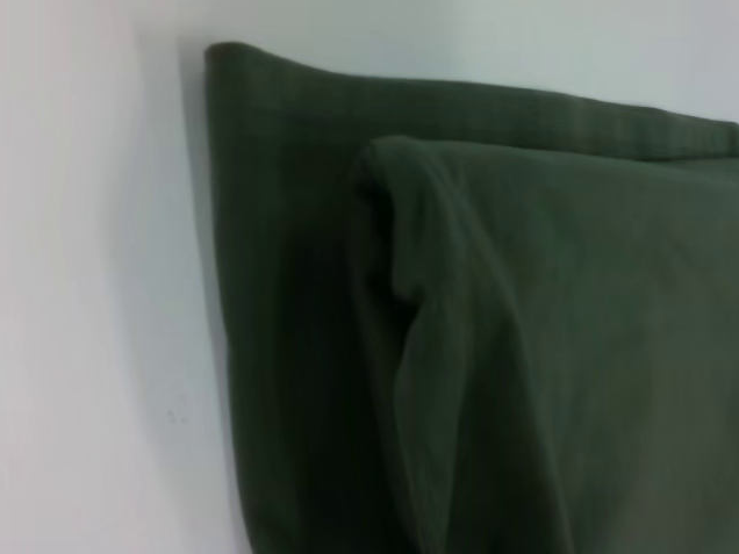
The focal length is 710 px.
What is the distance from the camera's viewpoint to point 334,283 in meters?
0.172

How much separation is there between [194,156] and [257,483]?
2.91 inches

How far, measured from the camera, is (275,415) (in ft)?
0.528

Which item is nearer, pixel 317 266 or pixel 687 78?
pixel 317 266

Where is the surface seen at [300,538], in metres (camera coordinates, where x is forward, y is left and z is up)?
(0.163, 0.016, -0.060)

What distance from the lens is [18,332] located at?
13.1 cm

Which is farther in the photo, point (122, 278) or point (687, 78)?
point (687, 78)

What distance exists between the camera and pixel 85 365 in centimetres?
13.8

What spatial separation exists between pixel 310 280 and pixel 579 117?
0.129 metres

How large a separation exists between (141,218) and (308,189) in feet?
0.134

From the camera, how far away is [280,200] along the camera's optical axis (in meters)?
0.165

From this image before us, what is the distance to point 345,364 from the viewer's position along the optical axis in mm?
172

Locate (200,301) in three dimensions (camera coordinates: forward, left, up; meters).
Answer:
(0.154, 0.037, -0.005)

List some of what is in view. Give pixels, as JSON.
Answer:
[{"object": "shirt", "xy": [486, 345]}]

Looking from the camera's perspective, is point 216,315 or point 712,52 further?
point 712,52

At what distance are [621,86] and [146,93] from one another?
188 millimetres

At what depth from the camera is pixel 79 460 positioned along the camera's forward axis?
0.136m

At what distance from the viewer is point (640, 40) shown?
0.282 m
